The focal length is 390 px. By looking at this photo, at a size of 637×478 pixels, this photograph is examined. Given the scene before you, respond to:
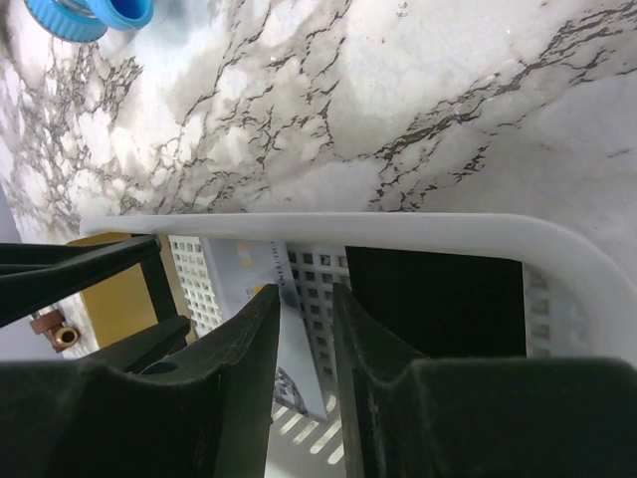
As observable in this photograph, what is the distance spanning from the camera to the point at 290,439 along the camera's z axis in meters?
0.172

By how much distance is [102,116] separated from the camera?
10.58 inches

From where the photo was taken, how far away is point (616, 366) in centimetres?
3.4

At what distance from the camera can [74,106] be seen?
30.0cm

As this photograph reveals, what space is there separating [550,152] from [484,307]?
0.047 m

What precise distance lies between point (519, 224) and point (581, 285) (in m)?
0.021

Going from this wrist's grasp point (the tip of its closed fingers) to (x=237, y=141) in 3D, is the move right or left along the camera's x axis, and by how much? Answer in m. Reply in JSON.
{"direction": "left", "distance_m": 0.032}

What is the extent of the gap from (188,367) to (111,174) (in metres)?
0.259

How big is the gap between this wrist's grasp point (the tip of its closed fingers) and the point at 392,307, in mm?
33

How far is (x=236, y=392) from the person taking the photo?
7.3cm

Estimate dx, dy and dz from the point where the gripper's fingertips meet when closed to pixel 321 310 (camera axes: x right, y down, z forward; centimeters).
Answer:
(0.6, 0.9, 1.6)

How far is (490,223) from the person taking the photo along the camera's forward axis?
0.348 ft

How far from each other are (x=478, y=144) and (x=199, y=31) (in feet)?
0.443

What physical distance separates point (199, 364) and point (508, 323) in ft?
0.282

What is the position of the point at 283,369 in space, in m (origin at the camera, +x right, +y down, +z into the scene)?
(-0.018, 0.061, 0.184)

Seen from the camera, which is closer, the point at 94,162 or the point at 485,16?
the point at 485,16

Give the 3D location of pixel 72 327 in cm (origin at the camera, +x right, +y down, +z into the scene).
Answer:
(-34.3, 11.8, 53.2)

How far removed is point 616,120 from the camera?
8.4 centimetres

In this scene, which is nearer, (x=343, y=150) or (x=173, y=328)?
(x=343, y=150)

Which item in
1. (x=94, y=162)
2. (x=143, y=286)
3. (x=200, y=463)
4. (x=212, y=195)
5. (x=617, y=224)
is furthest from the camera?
(x=94, y=162)

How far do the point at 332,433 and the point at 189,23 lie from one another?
0.636 feet

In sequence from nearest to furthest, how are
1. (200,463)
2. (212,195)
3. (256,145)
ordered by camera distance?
(200,463) → (256,145) → (212,195)

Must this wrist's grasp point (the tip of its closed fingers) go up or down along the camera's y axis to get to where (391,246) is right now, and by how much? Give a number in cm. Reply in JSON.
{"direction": "up", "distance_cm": 1.8}

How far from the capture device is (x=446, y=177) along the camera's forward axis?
0.114 m

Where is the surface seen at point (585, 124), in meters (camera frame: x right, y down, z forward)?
(0.060, -0.027, 0.088)

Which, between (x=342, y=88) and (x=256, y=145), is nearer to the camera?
(x=342, y=88)

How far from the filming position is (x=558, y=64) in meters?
0.088
